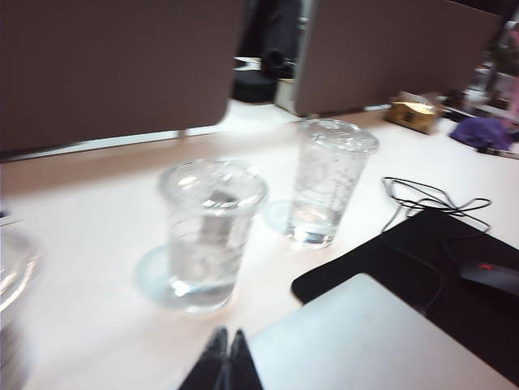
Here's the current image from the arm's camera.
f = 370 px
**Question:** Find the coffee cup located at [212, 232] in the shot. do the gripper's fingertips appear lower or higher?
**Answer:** In the shot, the gripper's fingertips appear lower than the coffee cup located at [212, 232].

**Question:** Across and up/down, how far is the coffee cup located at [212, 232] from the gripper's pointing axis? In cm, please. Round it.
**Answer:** To center the coffee cup located at [212, 232] on the tool axis, the gripper moves 4 centimetres to the left and 10 centimetres down.

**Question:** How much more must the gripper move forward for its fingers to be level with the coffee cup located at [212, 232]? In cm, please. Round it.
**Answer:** 19 centimetres from the fingertips.

